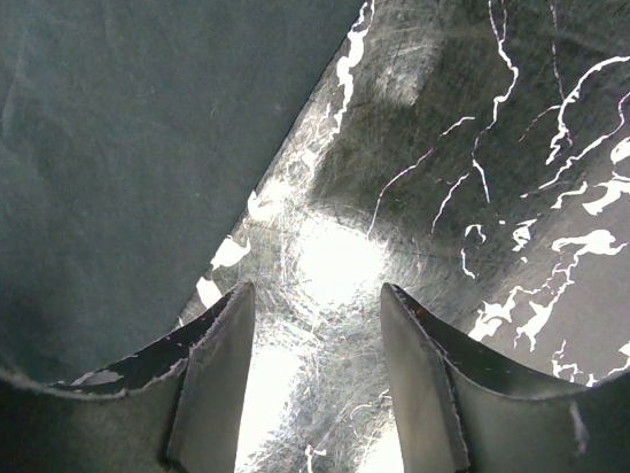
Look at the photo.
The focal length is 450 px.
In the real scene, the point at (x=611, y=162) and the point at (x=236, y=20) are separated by 14.7cm, point to point.
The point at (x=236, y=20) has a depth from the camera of 17.2cm.
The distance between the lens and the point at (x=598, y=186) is 15.8cm.
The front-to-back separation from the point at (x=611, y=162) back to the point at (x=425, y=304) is 3.8cm.
